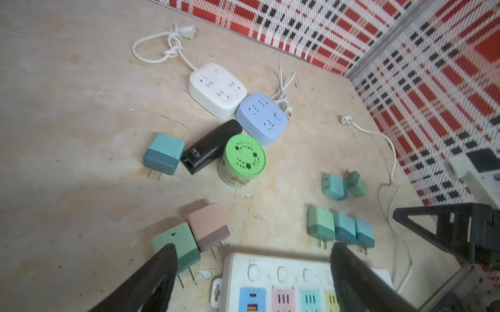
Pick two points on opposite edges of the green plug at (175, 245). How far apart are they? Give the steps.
Physical size ≈ 4.5 cm
Edge pixels: (167, 230), (187, 268)
Size in pixels = √((187 − 167)² + (268 − 230)²) = 43 px
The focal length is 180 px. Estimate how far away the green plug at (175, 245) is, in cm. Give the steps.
Distance = focal length × physical size / size in pixels = 180 × 4.5 / 43 = 18.8 cm
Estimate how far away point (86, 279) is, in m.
0.173
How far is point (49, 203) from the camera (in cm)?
18.6
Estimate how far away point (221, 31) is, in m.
0.498
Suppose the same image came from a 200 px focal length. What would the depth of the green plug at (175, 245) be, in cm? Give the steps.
Distance = focal length × physical size / size in pixels = 200 × 4.5 / 43 = 20.9 cm
